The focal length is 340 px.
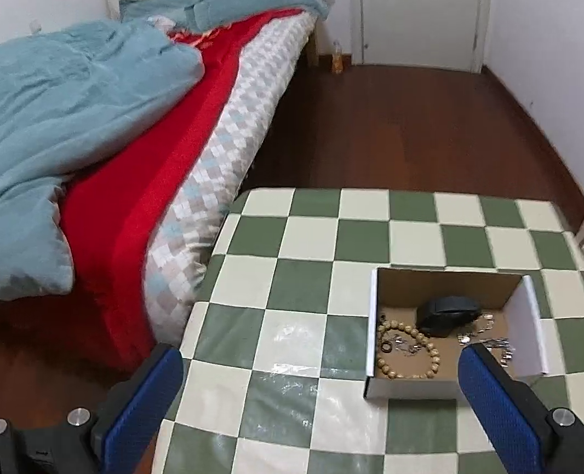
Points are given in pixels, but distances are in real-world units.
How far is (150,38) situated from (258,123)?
17.46 inches

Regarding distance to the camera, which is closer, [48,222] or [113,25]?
[48,222]

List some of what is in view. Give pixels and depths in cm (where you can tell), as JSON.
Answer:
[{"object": "wooden bead bracelet", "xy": [428, 354]}, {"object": "open cardboard box", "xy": [527, 330], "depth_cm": 28.0}, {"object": "black watch-like band", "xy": [444, 313]}, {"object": "bed", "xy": [108, 132], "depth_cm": 58.3}, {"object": "green-and-white checkered table", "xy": [293, 368], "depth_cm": 34.7}]

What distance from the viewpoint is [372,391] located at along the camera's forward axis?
0.29m

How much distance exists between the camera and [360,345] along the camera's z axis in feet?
1.17

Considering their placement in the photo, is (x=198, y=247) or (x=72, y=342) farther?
(x=72, y=342)

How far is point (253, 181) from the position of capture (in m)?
1.30

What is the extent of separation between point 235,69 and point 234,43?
30.1 cm

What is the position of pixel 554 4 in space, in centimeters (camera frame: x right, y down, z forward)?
(113.8, -107.5, 87.4)

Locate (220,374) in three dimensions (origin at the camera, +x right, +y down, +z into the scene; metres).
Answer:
(-0.083, 0.154, 0.352)

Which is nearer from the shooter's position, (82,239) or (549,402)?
(549,402)

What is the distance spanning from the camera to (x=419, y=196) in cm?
50.3

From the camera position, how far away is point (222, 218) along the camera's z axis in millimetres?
578

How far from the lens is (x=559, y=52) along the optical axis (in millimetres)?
956

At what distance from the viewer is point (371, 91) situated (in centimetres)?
176.4

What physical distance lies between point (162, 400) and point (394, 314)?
324 millimetres

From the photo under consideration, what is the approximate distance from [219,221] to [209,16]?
1.56m

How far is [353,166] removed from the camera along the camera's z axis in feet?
4.25
